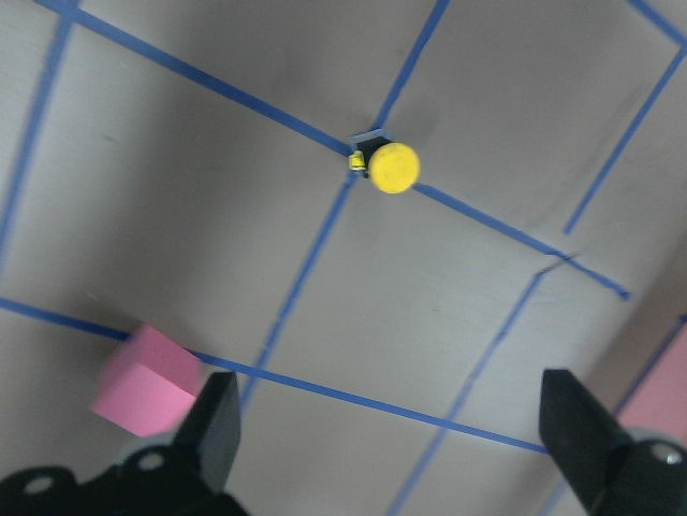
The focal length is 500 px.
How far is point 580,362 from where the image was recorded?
62.8 cm

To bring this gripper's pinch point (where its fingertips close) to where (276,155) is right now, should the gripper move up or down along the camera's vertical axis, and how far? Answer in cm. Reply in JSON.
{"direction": "up", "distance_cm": 12.5}

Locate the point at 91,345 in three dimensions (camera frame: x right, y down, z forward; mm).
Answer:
(-240, 82, 461)

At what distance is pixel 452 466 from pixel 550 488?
7.14 inches

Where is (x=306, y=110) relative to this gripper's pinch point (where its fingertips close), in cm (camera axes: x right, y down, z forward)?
(-5.0, -16.1, 26.2)

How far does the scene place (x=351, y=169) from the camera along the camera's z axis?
45.2cm

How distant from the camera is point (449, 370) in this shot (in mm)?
581

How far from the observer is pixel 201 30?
1.240 feet

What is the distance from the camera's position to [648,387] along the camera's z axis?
654mm

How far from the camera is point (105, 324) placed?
456mm

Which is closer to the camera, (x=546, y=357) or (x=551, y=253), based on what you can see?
(x=551, y=253)

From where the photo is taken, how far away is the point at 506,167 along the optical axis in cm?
49.0

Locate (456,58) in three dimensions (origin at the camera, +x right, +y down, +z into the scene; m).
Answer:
(0.090, -0.171, 0.434)

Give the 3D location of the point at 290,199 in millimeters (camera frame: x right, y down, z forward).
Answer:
(-56, -51, 450)

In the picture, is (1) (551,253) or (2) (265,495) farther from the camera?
(2) (265,495)

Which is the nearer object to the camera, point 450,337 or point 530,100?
point 530,100

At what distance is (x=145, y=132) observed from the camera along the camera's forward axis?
1.308 feet

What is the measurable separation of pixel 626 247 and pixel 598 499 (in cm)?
55.8

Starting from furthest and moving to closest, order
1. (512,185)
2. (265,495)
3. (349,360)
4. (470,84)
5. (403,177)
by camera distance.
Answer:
(265,495)
(349,360)
(512,185)
(470,84)
(403,177)

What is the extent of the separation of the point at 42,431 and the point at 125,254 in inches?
8.14

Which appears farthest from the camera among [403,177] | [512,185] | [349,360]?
[349,360]

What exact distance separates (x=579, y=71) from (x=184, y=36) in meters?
0.350

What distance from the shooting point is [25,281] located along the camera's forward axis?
42.3cm

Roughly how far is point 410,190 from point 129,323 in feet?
0.945

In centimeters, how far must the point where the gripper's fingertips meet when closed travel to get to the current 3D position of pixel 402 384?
42.9

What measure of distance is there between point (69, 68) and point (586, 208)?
0.494 meters

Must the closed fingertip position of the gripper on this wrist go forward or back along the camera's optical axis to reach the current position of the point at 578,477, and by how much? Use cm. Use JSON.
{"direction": "back", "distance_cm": 4.1}
